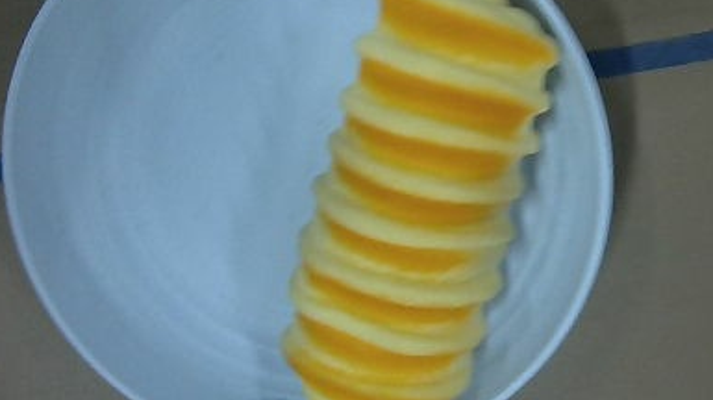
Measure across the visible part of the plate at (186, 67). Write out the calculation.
Actual size: about 19.9 cm
Edge pixels: (8, 100), (606, 228)
Apparent size = sqrt((606 - 8)^2 + (228 - 100)^2) = 612 px
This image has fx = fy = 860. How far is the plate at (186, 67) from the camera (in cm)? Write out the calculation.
Depth = focal length * actual size / apparent size = 860 * 19.9 / 612 = 28.0 cm
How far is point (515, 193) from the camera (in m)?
0.277
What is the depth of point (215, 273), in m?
0.316
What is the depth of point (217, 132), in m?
0.304
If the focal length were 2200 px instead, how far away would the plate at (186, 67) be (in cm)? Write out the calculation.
Depth = focal length * actual size / apparent size = 2200 * 19.9 / 612 = 71.5 cm
